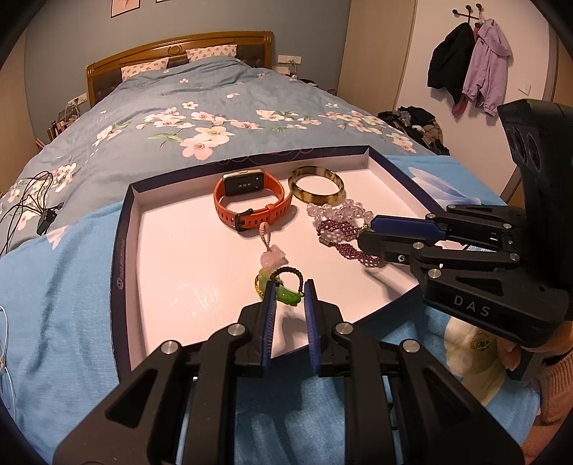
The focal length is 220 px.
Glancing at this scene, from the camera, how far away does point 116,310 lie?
0.098 meters

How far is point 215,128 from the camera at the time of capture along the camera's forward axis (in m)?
0.470

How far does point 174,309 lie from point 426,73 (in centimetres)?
200.6

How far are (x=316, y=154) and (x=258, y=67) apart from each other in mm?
1991

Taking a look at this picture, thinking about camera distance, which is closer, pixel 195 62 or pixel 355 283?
pixel 355 283

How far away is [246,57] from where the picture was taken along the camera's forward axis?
1.489 metres

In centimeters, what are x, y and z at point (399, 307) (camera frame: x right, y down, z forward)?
(8.6, 6.0, 14.9)

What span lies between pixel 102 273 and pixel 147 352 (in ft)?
0.286

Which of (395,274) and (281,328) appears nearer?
(281,328)

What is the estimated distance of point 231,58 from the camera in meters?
1.341

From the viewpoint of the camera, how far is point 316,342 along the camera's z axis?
74 millimetres

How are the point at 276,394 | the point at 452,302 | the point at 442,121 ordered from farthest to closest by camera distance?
the point at 442,121
the point at 276,394
the point at 452,302

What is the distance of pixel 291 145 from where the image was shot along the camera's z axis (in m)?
0.459

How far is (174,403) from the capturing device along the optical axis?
4.7 centimetres

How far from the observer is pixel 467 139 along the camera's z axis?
106.8 centimetres

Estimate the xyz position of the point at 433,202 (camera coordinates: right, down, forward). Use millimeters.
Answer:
(160, -31, 204)

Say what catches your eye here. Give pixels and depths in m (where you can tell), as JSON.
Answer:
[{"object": "shallow white tray", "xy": [179, 268], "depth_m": 0.155}, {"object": "mottled bangle", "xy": [316, 186]}, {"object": "pink charm", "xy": [270, 257], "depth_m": 0.161}, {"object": "orange smartwatch", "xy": [251, 204]}, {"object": "clear bead bracelet", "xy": [336, 211]}, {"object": "green pendant", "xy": [288, 295], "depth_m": 0.122}]

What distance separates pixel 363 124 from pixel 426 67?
4.160ft
